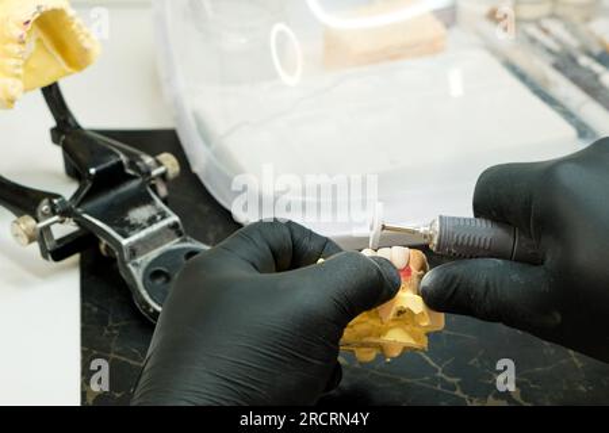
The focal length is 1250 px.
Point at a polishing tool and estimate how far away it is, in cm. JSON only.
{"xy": [463, 237], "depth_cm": 64.2}
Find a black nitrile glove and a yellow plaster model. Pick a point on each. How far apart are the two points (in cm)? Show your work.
Black nitrile glove: at (260, 320), depth ~ 60.7 cm
Yellow plaster model: at (395, 313), depth ~ 65.5 cm
Gap across the image ~ 6.9 cm
Depth gap = 65.5 - 60.7 = 4.8 cm
Total distance = sqrt(gap across the image**2 + depth gap**2) = sqrt(6.9**2 + 4.8**2) = 8.4 cm
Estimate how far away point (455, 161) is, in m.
0.821
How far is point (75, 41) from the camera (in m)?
0.762
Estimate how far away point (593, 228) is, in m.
0.617
